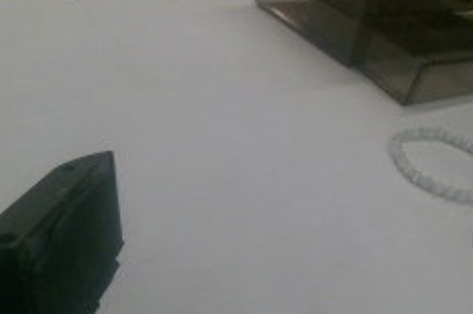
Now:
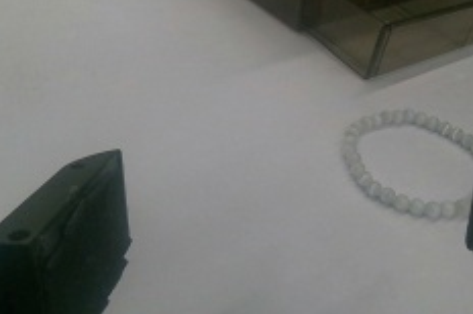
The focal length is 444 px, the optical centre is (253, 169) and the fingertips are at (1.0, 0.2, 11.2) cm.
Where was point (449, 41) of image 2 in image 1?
[467, 87]
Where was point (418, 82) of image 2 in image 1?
[444, 113]
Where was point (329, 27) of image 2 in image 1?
[373, 66]
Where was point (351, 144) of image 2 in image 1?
[397, 146]
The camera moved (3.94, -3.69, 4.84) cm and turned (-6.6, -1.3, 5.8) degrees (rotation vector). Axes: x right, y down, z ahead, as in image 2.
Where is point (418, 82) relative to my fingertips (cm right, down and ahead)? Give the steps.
Match in image 1: (444, 113)
Lens distortion: small
Without the rotation = (444, 113) rotated by (6.6, 1.3, -5.8) degrees = (451, 39)
Shift in y = 39 - 82 = -43 px
Pixels from centre = 39 - 169 = -130 px
Depth = (focal length * move down - pixels from centre * move ahead) / shift = (444 * (-3.69) - (-130) * 4.84) / (-43) = (-1638.36 - (-629.2)) / (-43) = -1009.16 / (-43) = 23.5 cm
Right of the camera = (x - centre x) * depth / focal length = (418 - 253) * 23.5 / 444 = 8.7 cm
Down from the camera = (y - centre y) * depth / focal length = (82 - 169) * 23.5 / 444 = -4.6 cm
From the fingertips = (right, down, depth) - fingertips = (8.7, -4.6, 23.5) - (1.0, 0.2, 11.2) = (7.7, -4.8, 12.3) cm
Would closing now pinch that exact spot? no
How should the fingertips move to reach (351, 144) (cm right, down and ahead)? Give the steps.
Match in image 1: (397, 146)
Lens distortion: small
Without the rotation = (397, 146) rotated by (6.6, 1.3, -5.8) degrees = (405, 79)
Shift in y = 79 - 144 = -65 px
Pixels from centre = 79 - 169 = -90 px
Depth = (focal length * move down - pixels from centre * move ahead) / shift = (444 * (-3.69) - (-90) * 4.84) / (-65) = (-1638.36 - (-435.6)) / (-65) = -1202.76 / (-65) = 18.5 cm
Right of the camera = (x - centre x) * depth / focal length = (351 - 253) * 18.5 / 444 = 4.1 cm
Down from the camera = (y - centre y) * depth / focal length = (144 - 169) * 18.5 / 444 = -1.0 cm
From the fingertips = (right, down, depth) - fingertips = (4.1, -1.0, 18.5) - (1.0, 0.2, 11.2) = (3.1, -1.2, 7.3) cm
Would closing now pinch that exact spot? no
